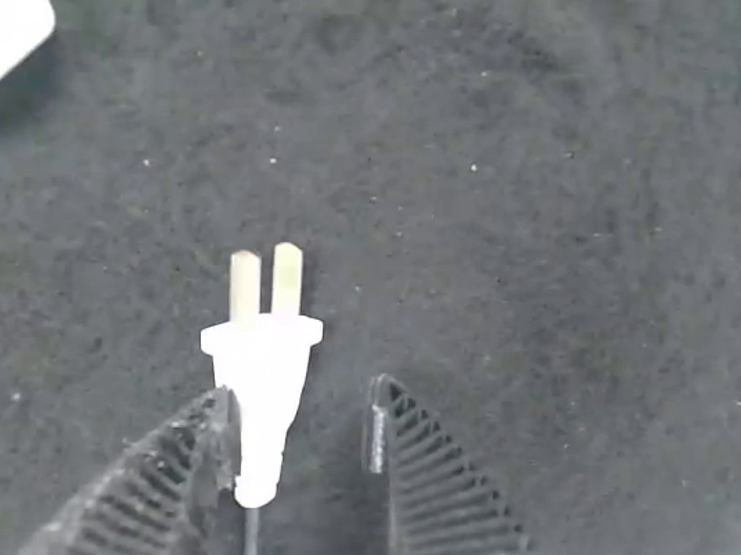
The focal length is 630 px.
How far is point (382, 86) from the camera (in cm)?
12.7
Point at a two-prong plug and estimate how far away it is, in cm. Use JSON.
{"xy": [262, 366], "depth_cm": 11.7}
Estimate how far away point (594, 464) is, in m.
0.150
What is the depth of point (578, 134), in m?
0.137
